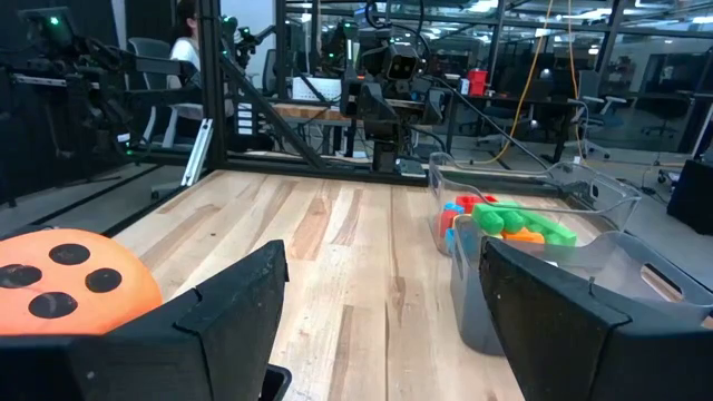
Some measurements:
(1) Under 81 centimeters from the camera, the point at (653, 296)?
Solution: yep
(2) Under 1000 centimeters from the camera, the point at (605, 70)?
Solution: yep
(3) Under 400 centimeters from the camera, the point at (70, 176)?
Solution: yep
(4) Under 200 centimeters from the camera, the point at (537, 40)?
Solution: nope
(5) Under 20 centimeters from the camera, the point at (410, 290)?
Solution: nope
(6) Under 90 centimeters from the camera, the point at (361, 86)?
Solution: yep
